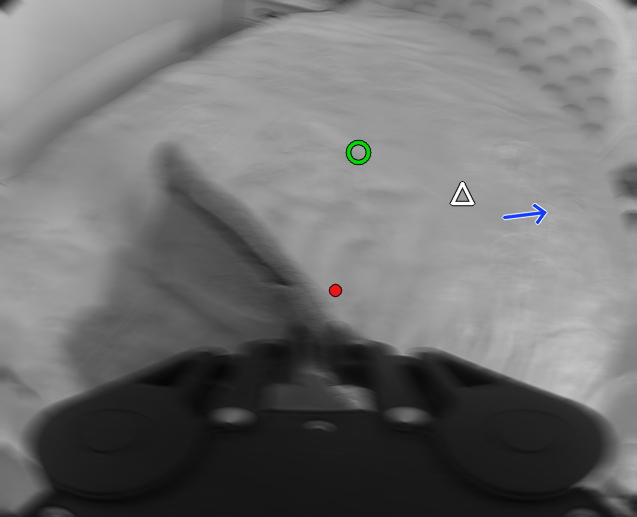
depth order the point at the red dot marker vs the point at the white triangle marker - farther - the point at the white triangle marker
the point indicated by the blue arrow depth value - 576 millimetres
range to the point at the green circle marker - 475 millimetres
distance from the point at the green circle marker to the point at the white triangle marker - 215 millimetres
